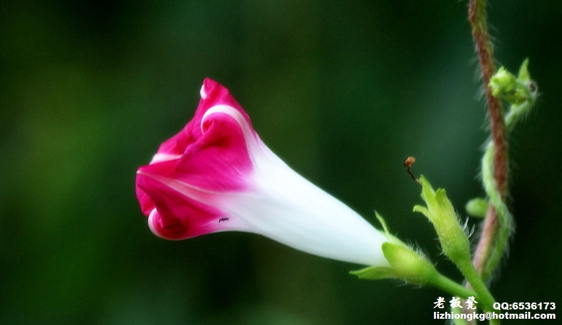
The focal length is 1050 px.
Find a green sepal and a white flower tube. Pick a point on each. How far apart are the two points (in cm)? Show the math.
Green sepal: at (444, 222), depth: about 18.4 cm
White flower tube: at (245, 189), depth: about 19.3 cm
Difference in the image plane: about 3.5 cm
Depth difference = 19.3 - 18.4 = 0.9 cm
Straight-line distance = sqrt(difference in the image plane^2 + depth difference^2) = sqrt(3.5^2 + 0.9^2) = 3.6 cm
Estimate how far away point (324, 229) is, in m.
0.193
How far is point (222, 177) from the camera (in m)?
0.191
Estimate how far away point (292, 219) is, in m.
0.193
